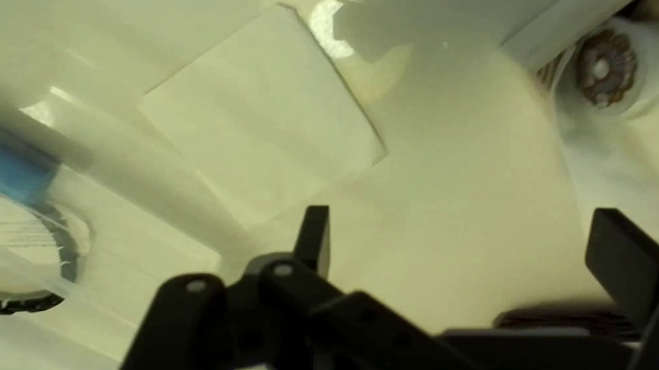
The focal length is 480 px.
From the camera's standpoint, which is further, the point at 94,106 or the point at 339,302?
the point at 94,106

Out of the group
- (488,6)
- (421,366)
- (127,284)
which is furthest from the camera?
(127,284)

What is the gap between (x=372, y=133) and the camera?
0.333 metres

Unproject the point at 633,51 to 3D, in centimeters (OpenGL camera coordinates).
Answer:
(14.8, 6.5, -22.3)

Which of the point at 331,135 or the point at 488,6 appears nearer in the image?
the point at 488,6

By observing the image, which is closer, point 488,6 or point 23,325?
point 488,6

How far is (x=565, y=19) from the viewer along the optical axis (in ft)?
0.831

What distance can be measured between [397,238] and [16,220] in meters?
0.290

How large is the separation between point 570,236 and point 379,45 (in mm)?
208

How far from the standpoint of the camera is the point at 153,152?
1.168ft

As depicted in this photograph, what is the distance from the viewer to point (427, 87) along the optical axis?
0.314 meters

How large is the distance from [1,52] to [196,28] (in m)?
0.132

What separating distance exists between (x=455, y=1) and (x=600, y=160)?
5.00 inches

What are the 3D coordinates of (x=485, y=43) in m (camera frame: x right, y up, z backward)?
(0.099, 0.090, -0.297)

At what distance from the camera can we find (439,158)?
337 millimetres

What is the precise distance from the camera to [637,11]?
0.775 feet

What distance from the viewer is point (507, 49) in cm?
28.4

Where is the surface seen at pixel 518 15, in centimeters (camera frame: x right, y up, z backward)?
(11.7, 10.5, -28.7)

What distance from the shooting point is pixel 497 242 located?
36.6cm

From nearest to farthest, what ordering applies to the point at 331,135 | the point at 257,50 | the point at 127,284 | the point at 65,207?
the point at 257,50 → the point at 331,135 → the point at 65,207 → the point at 127,284

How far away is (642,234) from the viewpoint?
129 mm

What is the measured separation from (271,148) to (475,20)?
16.1 cm

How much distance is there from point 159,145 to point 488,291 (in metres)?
0.279
